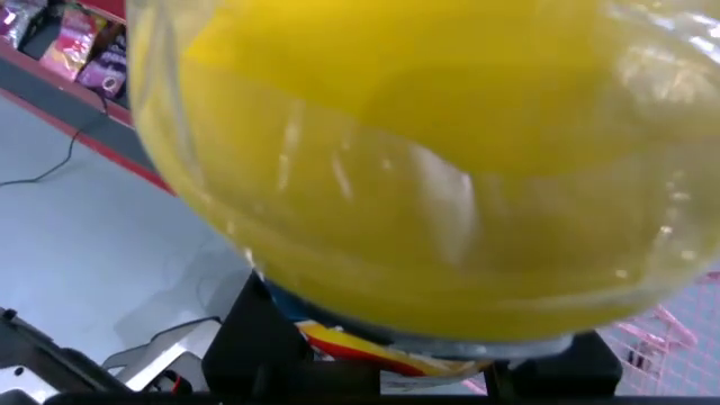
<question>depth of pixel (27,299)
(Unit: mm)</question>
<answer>1190</answer>
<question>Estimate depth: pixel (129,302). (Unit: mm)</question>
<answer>1170</answer>
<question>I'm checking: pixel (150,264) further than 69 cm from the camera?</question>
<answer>Yes.</answer>
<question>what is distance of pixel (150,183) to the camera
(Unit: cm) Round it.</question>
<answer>128</answer>
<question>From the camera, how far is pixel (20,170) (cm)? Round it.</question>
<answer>133</answer>
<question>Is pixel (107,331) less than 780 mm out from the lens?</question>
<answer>No.</answer>
